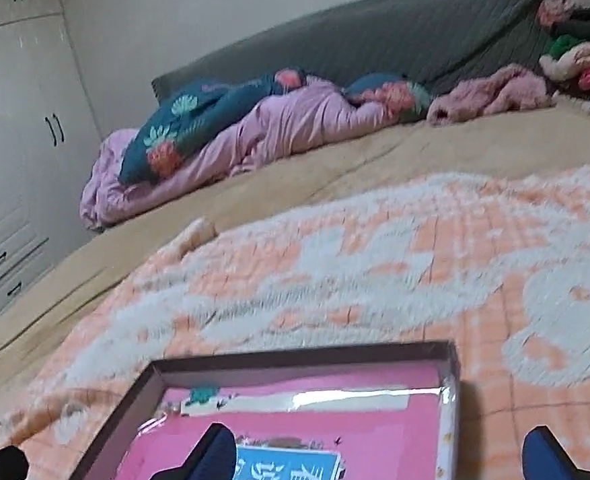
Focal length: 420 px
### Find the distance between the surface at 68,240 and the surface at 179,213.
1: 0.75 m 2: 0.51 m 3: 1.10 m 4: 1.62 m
4: 1.62 m

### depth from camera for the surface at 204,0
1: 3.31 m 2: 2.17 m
2: 2.17 m

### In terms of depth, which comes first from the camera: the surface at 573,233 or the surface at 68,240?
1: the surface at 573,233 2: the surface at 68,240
1: the surface at 573,233

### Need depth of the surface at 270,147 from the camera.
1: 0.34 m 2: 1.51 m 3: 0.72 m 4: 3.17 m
2: 1.51 m

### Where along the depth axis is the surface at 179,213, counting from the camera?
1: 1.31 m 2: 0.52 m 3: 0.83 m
1: 1.31 m

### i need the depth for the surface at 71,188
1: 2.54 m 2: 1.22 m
1: 2.54 m

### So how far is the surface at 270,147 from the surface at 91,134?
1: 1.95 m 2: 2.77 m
1: 1.95 m

